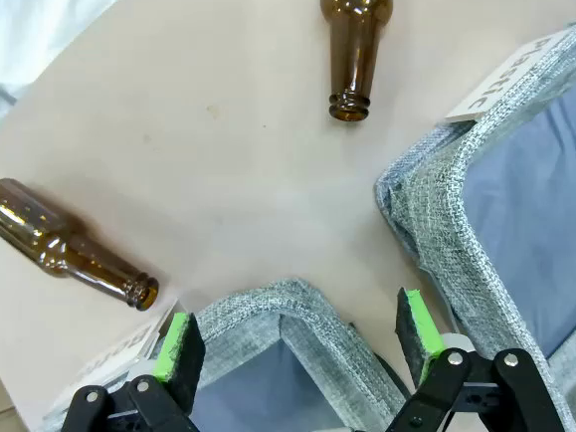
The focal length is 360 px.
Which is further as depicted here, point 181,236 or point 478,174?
point 181,236

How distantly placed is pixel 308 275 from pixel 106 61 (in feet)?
0.879

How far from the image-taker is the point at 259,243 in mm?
258

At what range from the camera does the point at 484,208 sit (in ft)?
0.754

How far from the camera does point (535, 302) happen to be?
0.219m

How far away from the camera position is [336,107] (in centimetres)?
22.4

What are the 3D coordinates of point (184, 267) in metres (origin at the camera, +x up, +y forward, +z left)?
(-0.039, 0.264, 0.078)

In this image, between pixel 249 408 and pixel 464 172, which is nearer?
pixel 464 172

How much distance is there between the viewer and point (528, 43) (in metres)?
0.235

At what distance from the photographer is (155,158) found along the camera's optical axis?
27.4 centimetres

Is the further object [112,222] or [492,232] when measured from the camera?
[112,222]

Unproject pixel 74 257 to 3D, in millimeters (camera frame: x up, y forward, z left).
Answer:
(-31, 231, 156)

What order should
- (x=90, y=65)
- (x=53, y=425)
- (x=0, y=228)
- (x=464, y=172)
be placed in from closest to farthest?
(x=464, y=172) < (x=53, y=425) < (x=0, y=228) < (x=90, y=65)

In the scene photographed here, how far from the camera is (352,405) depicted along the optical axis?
230 millimetres

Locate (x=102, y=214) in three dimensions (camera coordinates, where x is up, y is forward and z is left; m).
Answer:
(0.001, 0.277, 0.156)

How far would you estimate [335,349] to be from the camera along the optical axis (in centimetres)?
17.0

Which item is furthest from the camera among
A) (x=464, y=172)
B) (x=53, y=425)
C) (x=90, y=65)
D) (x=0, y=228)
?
(x=90, y=65)

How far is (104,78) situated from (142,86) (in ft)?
0.154

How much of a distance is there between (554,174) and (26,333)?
49.7cm

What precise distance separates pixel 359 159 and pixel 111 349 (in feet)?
0.807

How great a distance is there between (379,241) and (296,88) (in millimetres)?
130

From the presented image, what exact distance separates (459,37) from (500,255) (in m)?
0.177

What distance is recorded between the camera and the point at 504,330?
0.436 ft
